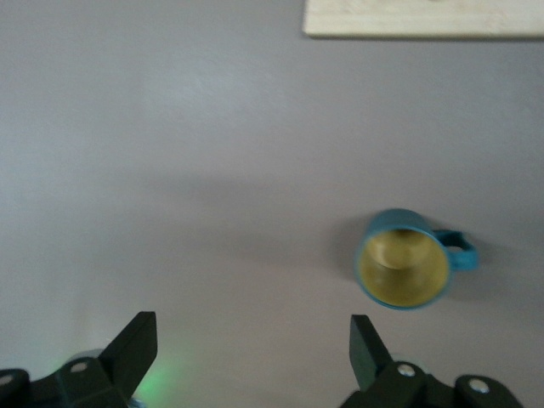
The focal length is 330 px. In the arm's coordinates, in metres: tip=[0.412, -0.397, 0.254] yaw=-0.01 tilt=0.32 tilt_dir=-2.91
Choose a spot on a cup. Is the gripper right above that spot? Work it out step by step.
Cup: pixel (407, 269)
Where the gripper would land: (331, 224)
Gap right in the image ≈ 0.088 m
Gap up in the image ≈ -0.044 m
Image right, in the arm's axes = (cos(yaw), sin(yaw)) = (cos(-0.01), sin(-0.01)) = (1.000, -0.010)
Image up, in the arm's axes = (-sin(yaw), cos(yaw)) = (0.010, 1.000)
Move = gap right * image right + gap up * image up = 0.088 * (1.000, -0.010) + (-0.044) * (0.010, 1.000) = (0.088, -0.045) m
Goal = tip + move = (0.412, -0.397) + (0.088, -0.045) = (0.500, -0.442) m
Length of the move = sqrt(0.088^2 + (-0.045)^2) = 0.099 m
Lined up (within 0.02 m)? 0.099 >= 0.02, so no
